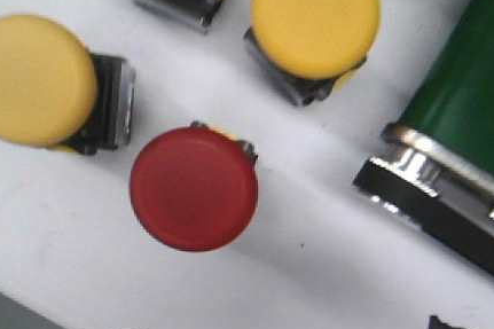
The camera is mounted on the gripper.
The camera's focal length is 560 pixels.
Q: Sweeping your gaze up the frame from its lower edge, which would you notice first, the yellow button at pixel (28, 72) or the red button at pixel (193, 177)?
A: the red button
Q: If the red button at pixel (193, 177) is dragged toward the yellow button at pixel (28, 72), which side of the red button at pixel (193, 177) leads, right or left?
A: left
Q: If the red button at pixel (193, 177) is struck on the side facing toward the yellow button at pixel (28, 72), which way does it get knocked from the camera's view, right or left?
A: right
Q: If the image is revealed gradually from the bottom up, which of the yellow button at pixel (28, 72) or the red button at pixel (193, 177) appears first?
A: the red button
